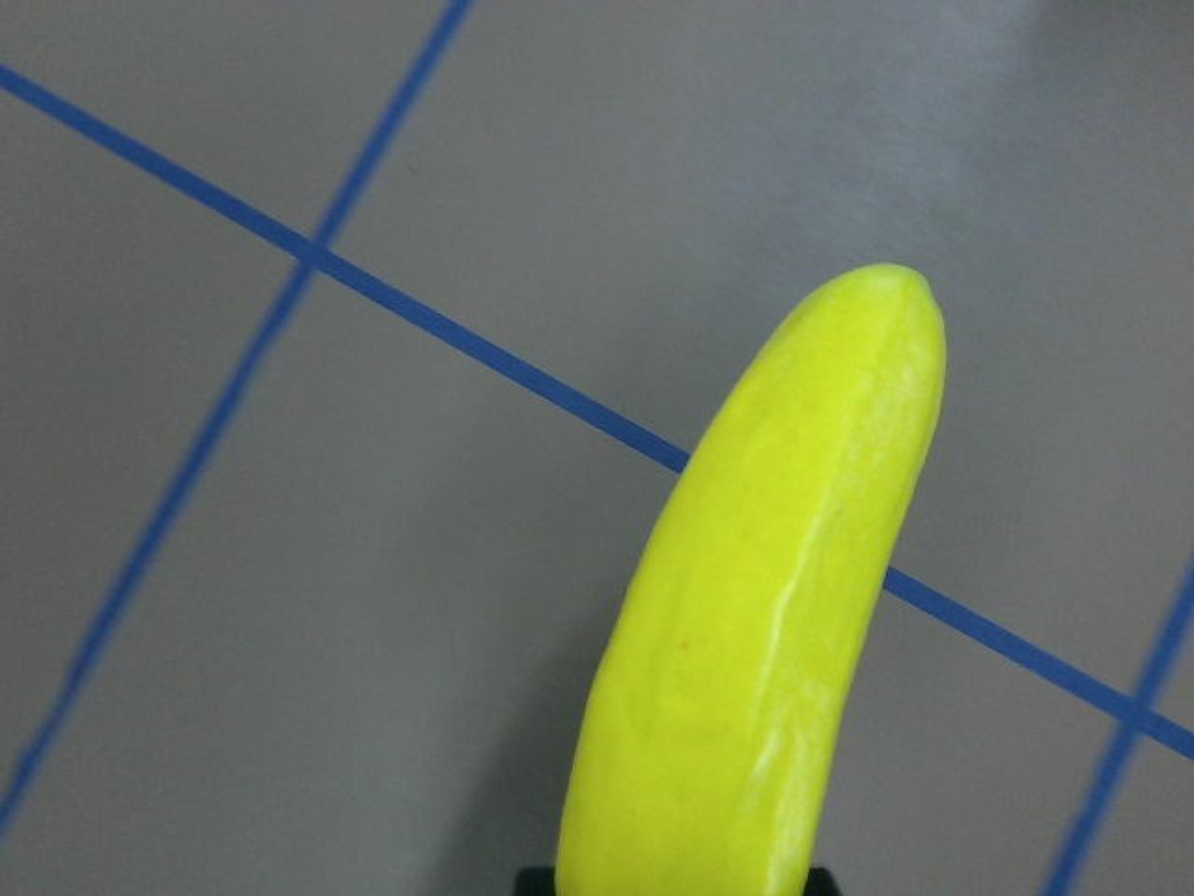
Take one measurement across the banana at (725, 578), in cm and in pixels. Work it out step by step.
True size ≈ 4.2 cm
Edge pixels: (645, 556), (867, 619)
Apparent size = √((867 - 645)² + (619 - 556)²) = 231 px
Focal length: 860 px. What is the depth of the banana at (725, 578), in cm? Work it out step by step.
Distance = focal length · true size / apparent size = 860 · 4.2 / 231 = 15.6 cm
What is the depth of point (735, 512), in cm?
15.8
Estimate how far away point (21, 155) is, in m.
0.399
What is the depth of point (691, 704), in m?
0.143
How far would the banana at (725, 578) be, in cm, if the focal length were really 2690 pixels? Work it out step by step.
Distance = focal length · true size / apparent size = 2690 · 4.2 / 231 = 48.9 cm
